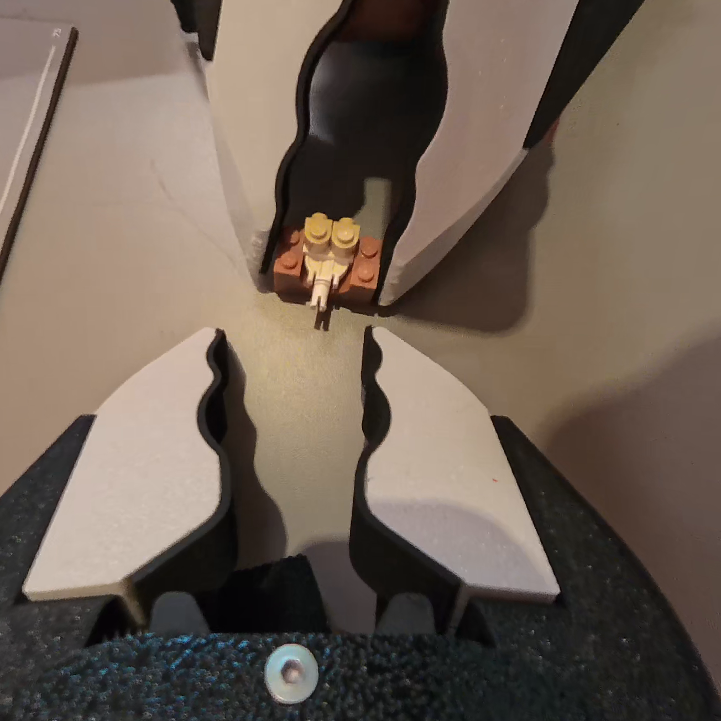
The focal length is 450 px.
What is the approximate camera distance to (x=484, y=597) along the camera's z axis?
6.3cm

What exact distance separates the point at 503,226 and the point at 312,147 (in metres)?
0.07

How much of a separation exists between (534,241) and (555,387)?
5.0 centimetres

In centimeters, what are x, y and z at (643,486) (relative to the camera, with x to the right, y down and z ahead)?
(8.3, 3.8, 14.7)

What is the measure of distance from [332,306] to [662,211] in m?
0.12

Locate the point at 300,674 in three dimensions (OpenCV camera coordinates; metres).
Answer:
(-0.007, 0.036, 0.050)

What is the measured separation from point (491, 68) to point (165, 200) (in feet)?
0.36

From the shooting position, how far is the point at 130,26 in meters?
0.17

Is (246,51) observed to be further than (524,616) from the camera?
Yes

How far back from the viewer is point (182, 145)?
0.16 m

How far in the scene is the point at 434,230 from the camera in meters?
0.12

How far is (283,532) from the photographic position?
0.13 metres

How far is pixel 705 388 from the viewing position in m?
0.16

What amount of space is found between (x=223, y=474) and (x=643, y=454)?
0.434 feet

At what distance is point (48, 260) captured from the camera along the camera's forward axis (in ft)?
0.46

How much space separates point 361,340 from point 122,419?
0.269 feet

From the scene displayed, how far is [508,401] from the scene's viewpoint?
0.489 feet

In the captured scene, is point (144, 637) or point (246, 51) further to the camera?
point (246, 51)

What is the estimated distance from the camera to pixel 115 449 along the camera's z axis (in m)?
0.08

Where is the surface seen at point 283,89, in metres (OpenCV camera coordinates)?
(-0.019, -0.065, 0.106)
